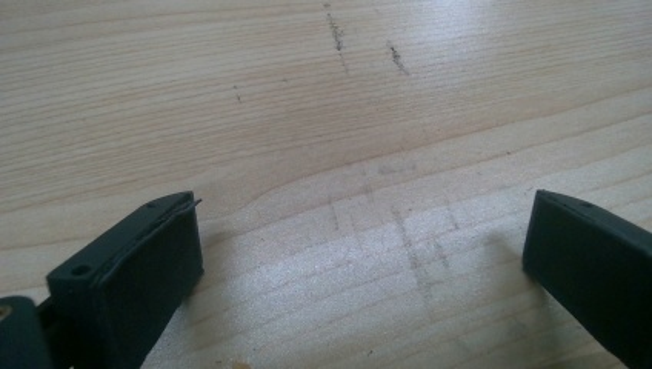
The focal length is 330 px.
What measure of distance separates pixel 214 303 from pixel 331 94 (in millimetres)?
83

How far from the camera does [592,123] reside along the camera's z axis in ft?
0.399

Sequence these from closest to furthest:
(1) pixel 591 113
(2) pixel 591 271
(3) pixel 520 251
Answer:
(2) pixel 591 271 → (3) pixel 520 251 → (1) pixel 591 113

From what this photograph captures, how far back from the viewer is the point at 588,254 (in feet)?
0.211

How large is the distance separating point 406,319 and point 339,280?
0.072 feet

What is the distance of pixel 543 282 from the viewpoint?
0.297 feet

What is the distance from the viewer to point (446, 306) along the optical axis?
9.6 centimetres

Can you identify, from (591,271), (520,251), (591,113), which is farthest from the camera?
(591,113)

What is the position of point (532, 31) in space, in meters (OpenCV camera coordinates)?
(0.088, -0.066, 0.141)

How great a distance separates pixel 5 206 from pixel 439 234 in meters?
0.141

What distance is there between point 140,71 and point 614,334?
6.43 inches

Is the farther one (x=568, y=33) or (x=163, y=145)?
(x=568, y=33)

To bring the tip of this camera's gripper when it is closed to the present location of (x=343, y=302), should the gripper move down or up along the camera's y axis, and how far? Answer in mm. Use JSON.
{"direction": "down", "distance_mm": 27}

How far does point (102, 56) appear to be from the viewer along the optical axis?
0.448 feet

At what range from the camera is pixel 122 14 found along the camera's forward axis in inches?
5.77

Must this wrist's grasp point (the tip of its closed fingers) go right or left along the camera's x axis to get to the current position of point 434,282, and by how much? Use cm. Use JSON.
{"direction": "right", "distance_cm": 2.3}

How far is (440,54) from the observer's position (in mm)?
136

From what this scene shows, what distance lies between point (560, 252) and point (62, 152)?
0.153 m

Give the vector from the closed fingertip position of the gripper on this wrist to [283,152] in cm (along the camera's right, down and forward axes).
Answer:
(-2.4, -1.9, 0.3)

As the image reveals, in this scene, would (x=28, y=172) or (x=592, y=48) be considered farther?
(x=592, y=48)

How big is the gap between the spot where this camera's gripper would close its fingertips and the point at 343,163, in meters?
0.015

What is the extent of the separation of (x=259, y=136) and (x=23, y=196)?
0.263 feet

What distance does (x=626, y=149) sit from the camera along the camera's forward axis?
117 mm

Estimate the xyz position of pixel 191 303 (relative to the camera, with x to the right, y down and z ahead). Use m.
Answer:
(-0.039, 0.034, 0.096)

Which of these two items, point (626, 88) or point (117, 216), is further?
point (626, 88)

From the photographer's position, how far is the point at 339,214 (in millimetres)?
108

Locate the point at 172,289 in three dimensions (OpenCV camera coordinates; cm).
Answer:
(-3.4, 2.4, 7.5)
